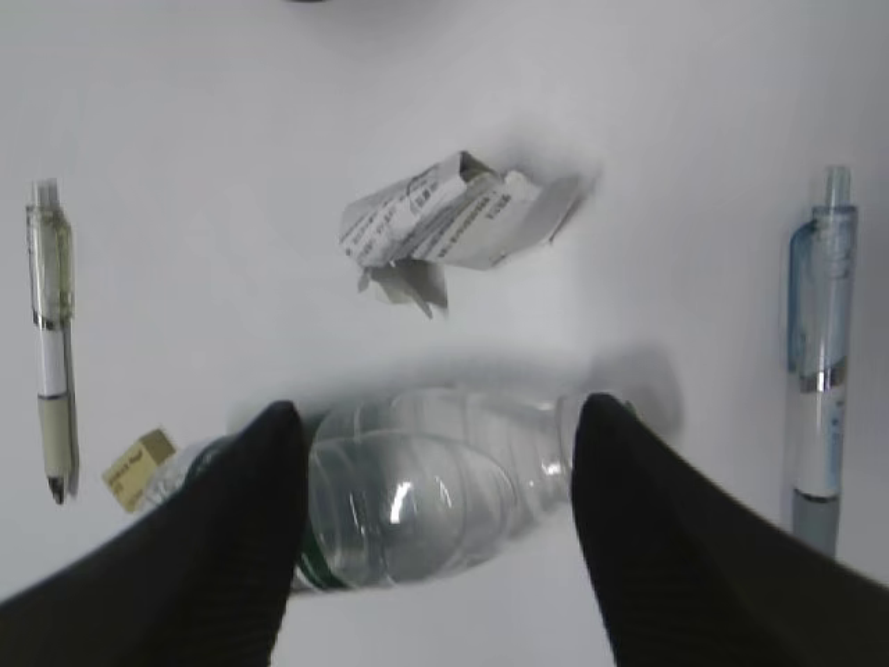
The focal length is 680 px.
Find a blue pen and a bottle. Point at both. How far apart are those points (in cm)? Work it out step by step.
Blue pen: at (823, 243), depth: about 18.8 cm
Bottle: at (427, 478), depth: about 19.9 cm
Difference in the image plane: about 12.8 cm
Depth difference = 19.9 - 18.8 = 1.1 cm
Total distance = sqrt(difference in the image plane^2 + depth difference^2) = sqrt(12.8^2 + 1.1^2) = 12.8 cm
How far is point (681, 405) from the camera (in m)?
0.21
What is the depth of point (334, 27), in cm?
23.3
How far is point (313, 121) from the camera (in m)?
0.24
